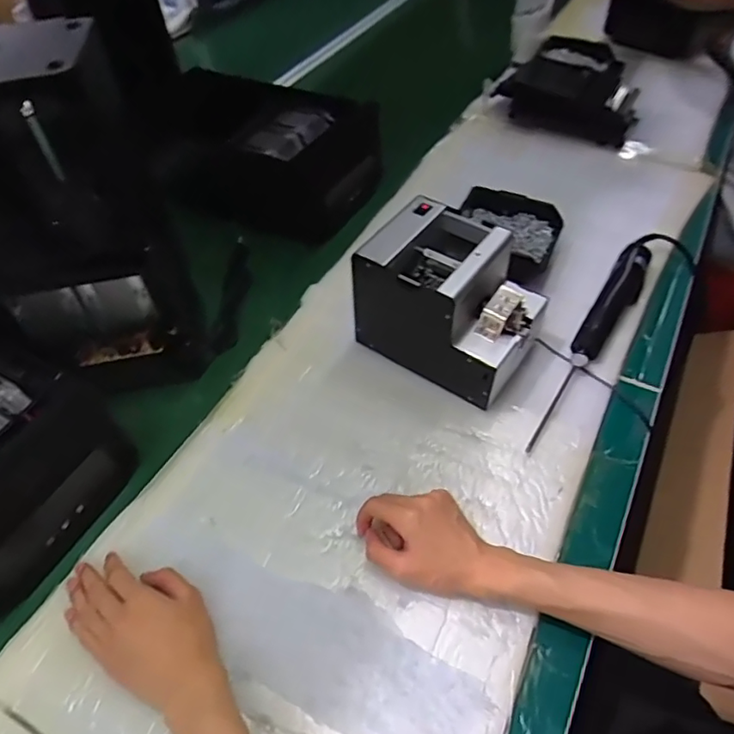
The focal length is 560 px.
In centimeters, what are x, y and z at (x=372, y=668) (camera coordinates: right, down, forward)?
(0.5, 25.0, 46.5)

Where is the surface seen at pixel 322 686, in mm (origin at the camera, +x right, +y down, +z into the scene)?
(-36, 259, 455)

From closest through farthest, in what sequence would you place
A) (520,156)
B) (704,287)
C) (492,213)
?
1. (492,213)
2. (520,156)
3. (704,287)

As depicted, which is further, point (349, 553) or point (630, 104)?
point (630, 104)

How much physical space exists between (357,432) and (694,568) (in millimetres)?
801

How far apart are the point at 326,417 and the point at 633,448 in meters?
0.326

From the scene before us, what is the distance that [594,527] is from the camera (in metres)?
0.537

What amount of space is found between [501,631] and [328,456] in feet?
0.751

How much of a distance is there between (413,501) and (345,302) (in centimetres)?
30.3

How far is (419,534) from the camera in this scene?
1.575 feet

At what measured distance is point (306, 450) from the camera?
58.8 centimetres

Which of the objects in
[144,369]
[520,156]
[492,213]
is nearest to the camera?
[144,369]

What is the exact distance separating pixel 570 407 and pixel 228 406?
377 millimetres

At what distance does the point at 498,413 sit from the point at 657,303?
10.81 inches

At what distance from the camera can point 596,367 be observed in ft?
2.097

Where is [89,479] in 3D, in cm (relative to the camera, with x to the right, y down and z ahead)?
(-26.9, 10.9, 54.4)

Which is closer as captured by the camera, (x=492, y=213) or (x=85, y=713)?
(x=85, y=713)

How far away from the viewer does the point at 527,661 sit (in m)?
0.465

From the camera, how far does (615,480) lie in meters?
0.568

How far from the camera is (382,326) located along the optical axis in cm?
61.9

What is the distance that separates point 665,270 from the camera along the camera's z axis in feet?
2.423

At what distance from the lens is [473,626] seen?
18.86 inches

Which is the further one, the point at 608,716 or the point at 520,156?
the point at 520,156
